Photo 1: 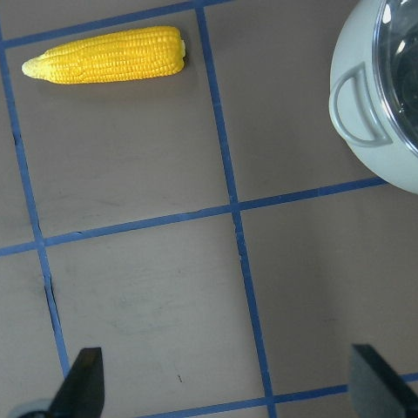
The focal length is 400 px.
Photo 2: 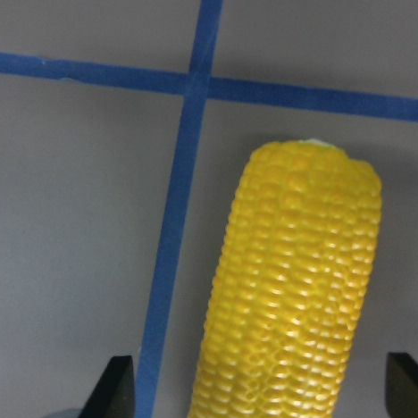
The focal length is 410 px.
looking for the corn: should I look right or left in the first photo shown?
left

